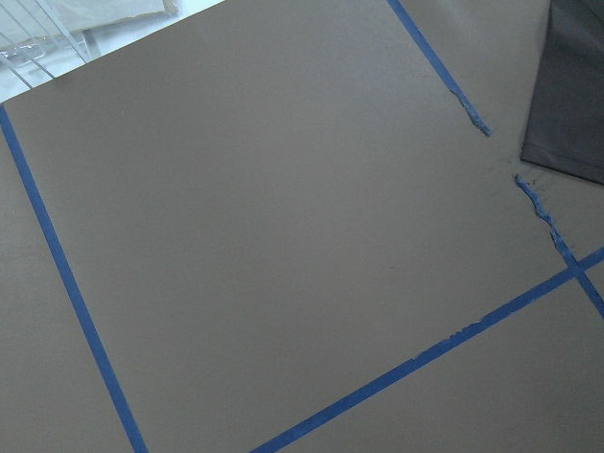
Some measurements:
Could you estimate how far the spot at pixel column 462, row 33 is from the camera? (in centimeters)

45.5

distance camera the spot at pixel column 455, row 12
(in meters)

0.461

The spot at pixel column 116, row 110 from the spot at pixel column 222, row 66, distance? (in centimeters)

11.3

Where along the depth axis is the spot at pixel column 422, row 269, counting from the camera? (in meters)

0.400

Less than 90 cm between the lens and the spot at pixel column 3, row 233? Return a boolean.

true

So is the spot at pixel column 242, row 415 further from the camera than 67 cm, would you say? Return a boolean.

false

